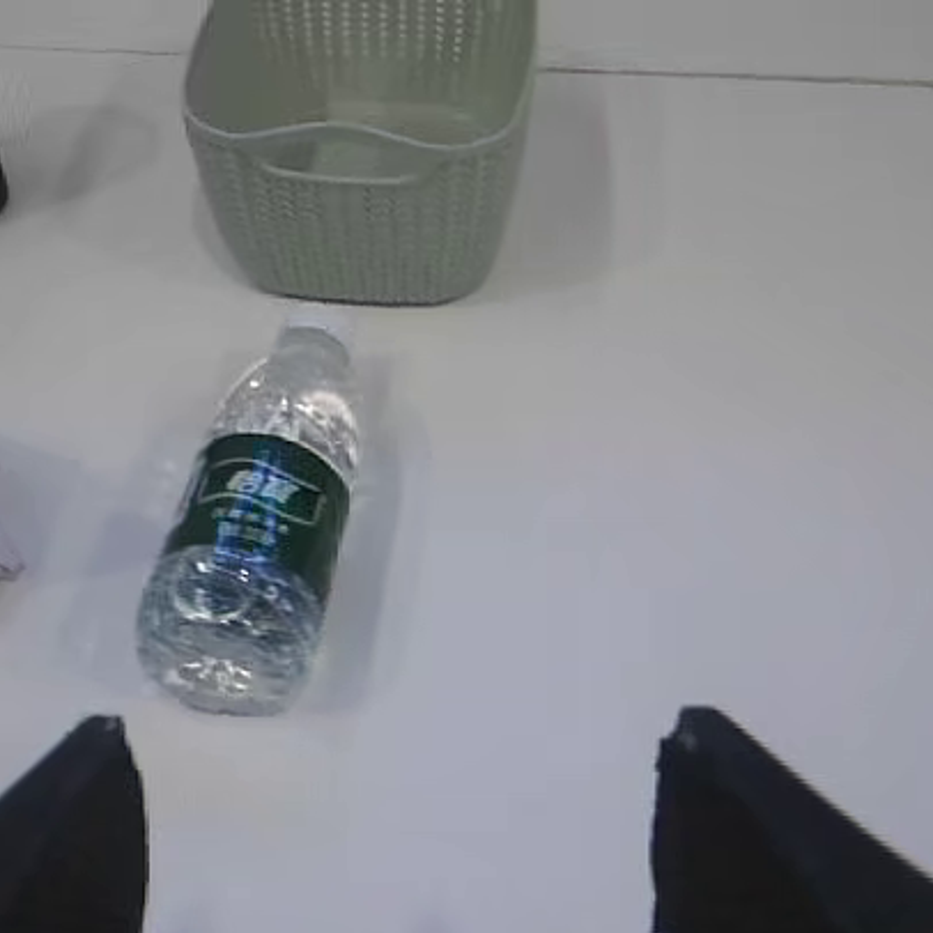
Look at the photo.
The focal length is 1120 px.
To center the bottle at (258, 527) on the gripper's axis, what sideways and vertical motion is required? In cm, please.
The gripper should go 4.1 cm left and 8.9 cm down.
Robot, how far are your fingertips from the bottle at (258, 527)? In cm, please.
I'd put it at 26.2 cm.
